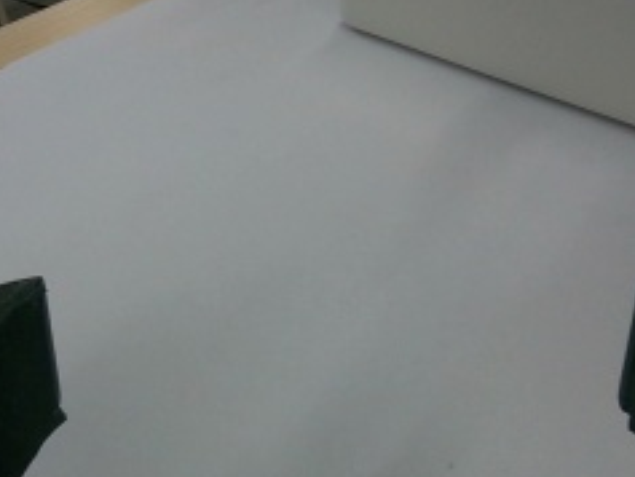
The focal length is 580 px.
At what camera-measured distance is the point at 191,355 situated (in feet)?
0.744

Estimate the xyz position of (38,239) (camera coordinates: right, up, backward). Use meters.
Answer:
(-0.131, -0.001, -0.267)

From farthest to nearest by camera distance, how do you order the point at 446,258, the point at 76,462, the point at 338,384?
the point at 446,258
the point at 338,384
the point at 76,462

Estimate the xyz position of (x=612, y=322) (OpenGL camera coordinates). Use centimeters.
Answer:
(12.1, -3.5, -24.2)

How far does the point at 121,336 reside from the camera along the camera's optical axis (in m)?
0.232

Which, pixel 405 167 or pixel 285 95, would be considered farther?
pixel 285 95

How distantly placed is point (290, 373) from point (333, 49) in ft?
0.816

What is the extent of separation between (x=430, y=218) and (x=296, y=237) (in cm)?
6.6

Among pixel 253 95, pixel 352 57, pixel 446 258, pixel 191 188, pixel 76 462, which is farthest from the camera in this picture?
pixel 352 57

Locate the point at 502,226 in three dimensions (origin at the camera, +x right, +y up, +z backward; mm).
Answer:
(88, 6, -280)

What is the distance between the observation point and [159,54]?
38.8 centimetres

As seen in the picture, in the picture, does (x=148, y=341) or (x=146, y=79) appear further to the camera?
(x=146, y=79)

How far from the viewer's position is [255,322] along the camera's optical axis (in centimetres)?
23.8

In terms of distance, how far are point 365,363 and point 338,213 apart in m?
0.085

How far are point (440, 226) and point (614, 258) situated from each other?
0.256ft

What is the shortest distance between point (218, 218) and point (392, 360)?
11.0 cm

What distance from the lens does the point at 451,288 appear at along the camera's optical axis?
25.3 centimetres

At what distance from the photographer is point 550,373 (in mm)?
225

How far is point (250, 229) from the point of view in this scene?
276mm

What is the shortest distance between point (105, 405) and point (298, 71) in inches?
9.68

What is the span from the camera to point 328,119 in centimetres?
33.9

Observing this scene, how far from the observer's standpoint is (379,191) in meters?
0.296

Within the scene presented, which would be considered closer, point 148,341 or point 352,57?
point 148,341
